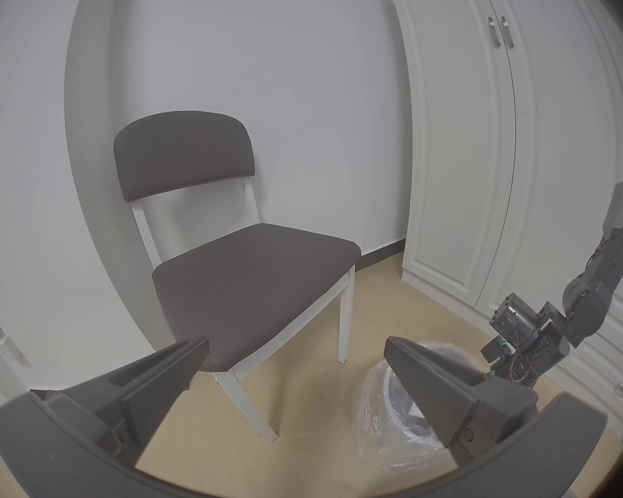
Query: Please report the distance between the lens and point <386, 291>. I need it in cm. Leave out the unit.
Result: 93.3
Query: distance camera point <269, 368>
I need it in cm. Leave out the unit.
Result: 59.8
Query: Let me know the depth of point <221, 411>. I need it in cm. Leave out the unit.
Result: 44.6
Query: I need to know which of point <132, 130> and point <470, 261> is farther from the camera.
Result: point <470, 261>
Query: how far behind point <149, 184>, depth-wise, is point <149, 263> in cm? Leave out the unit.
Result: 18.6
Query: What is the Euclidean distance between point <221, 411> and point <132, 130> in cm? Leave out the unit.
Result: 80.0
